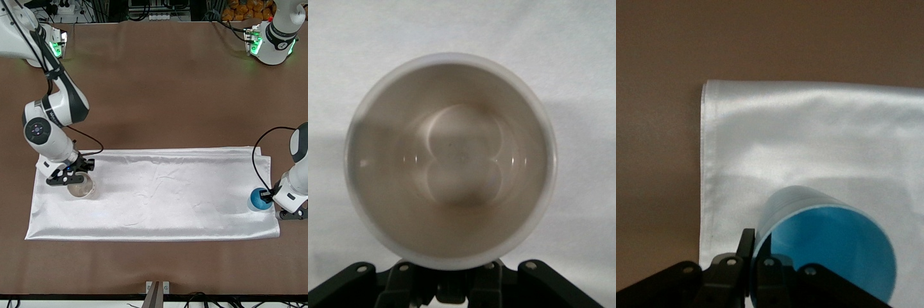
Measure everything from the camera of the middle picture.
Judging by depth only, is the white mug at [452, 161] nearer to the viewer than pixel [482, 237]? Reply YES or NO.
NO
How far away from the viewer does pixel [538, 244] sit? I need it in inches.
It's about 7.6 in away.
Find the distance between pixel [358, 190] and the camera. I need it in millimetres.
The camera is 128 mm from pixel [358, 190].
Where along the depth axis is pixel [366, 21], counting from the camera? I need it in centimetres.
Maybe 19.6 cm.
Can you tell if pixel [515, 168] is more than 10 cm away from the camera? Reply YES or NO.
YES
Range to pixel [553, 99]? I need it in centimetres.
It's roughly 18.5 cm from the lens.
